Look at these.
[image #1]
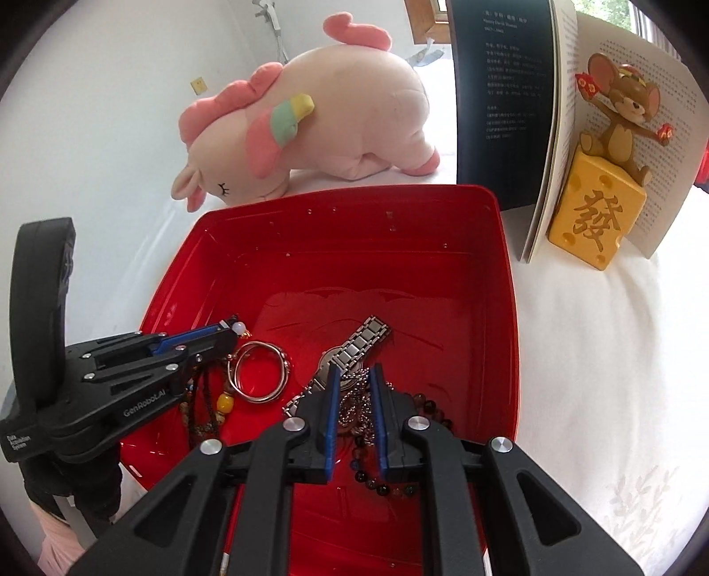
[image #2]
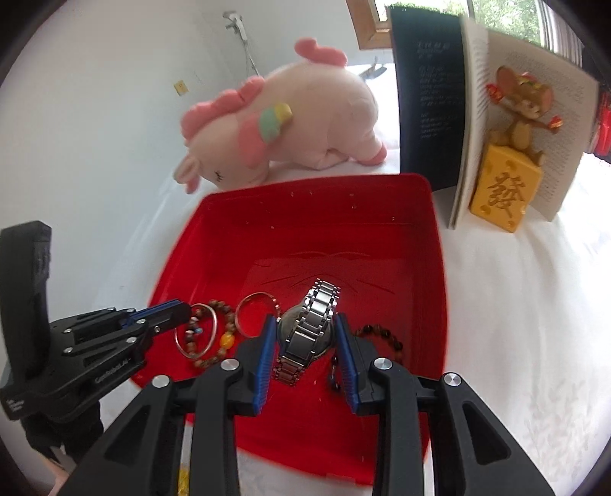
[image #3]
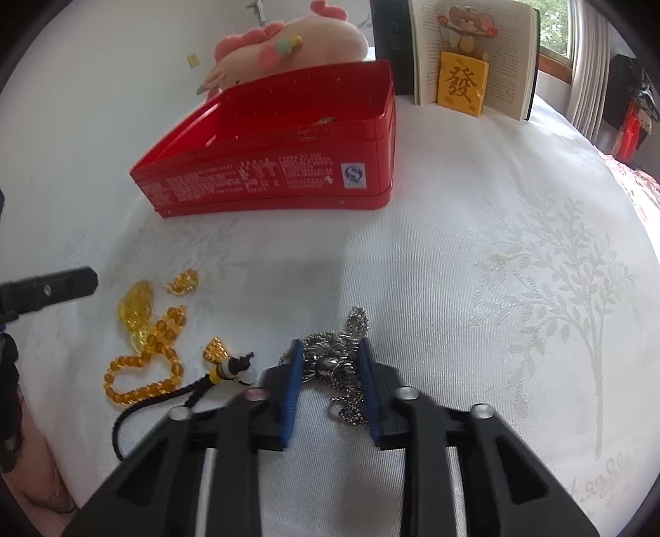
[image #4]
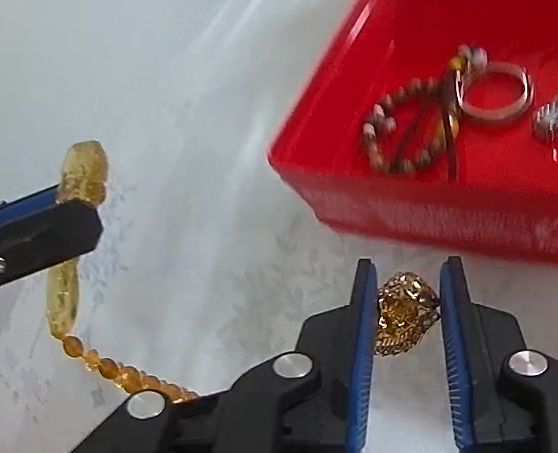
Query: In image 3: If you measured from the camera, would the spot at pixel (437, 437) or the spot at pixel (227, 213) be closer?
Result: spot at pixel (437, 437)
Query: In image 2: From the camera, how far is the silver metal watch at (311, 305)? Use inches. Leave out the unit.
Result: 5
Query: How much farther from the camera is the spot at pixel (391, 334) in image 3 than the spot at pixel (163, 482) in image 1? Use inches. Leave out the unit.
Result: 3
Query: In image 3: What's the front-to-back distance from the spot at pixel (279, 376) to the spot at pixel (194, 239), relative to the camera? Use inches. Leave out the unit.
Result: 4
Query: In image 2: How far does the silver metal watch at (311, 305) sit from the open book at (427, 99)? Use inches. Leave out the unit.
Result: 8
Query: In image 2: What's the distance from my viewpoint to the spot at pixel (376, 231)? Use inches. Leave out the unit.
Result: 9
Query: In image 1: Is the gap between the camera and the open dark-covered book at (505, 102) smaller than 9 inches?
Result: yes
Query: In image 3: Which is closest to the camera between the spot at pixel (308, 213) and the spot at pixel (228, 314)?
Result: spot at pixel (228, 314)
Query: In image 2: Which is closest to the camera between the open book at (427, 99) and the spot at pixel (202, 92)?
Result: open book at (427, 99)
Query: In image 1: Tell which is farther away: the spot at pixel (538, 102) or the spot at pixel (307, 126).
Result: spot at pixel (307, 126)
